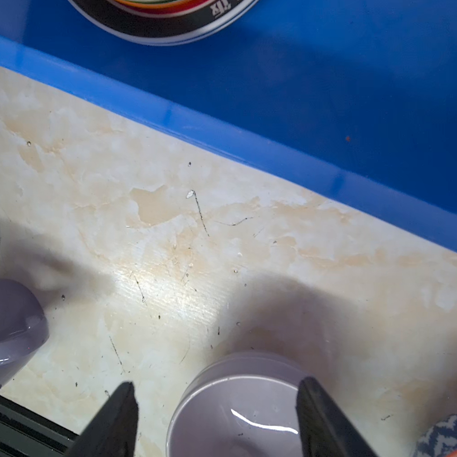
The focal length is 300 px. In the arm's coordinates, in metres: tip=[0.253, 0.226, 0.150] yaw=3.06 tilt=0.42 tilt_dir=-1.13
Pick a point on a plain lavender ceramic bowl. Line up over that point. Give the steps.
Plain lavender ceramic bowl: at (233, 444)
Going straight down, the gripper lands at: (255, 274)
Gap right in the image ≈ -0.014 m
Gap up in the image ≈ -0.125 m
Image right, in the arm's axes = (cos(yaw), sin(yaw)) = (cos(3.06), sin(3.06)) = (-0.997, 0.082)
Image up, in the arm's axes = (-sin(yaw), cos(yaw)) = (-0.082, -0.997)
Move = gap right · image right + gap up · image up = -0.014 · (-0.997, 0.082) + (-0.125) · (-0.082, -0.997) = (0.024, 0.123) m
Goal = tip + move = (0.253, 0.226) + (0.024, 0.123) = (0.277, 0.349) m
Distance to move = √(0.024² + 0.123²) = 0.125 m
Lined up to begin with (within 0.02 m)? 0.125 ≥ 0.02, so no
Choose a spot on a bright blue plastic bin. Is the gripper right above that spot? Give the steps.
Bright blue plastic bin: at (453, 95)
Going straight down, the gripper lands at: (255, 274)
Gap right in the image ≈ 0.122 m
Gap up in the image ≈ 0.114 m
Image right, in the arm's axes = (cos(yaw), sin(yaw)) = (cos(3.06), sin(3.06)) = (-0.997, 0.082)
Image up, in the arm's axes = (-sin(yaw), cos(yaw)) = (-0.082, -0.997)
Move = gap right · image right + gap up · image up = 0.122 · (-0.997, 0.082) + 0.114 · (-0.082, -0.997) = (-0.131, -0.104) m
Goal = tip + move = (0.253, 0.226) + (-0.131, -0.104) = (0.122, 0.122) m
Distance to move = √((-0.131)² + (-0.104)²) = 0.167 m
Lined up (within 0.02 m)? 0.167 ≥ 0.02, so no
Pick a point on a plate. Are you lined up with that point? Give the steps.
Plate: at (145, 29)
Going straight down, the gripper lands at: (255, 274)
Gap right in the image ≈ -0.068 m
Gap up in the image ≈ 0.154 m
Image right, in the arm's axes = (cos(yaw), sin(yaw)) = (cos(3.06), sin(3.06)) = (-0.997, 0.082)
Image up, in the arm's axes = (-sin(yaw), cos(yaw)) = (-0.082, -0.997)
Move = gap right · image right + gap up · image up = -0.068 · (-0.997, 0.082) + 0.154 · (-0.082, -0.997) = (0.055, -0.159) m
Goal = tip + move = (0.253, 0.226) + (0.055, -0.159) = (0.308, 0.067) m
Distance to move = √(0.055² + (-0.159)²) = 0.168 m
Lined up (within 0.02 m)? 0.168 ≥ 0.02, so no
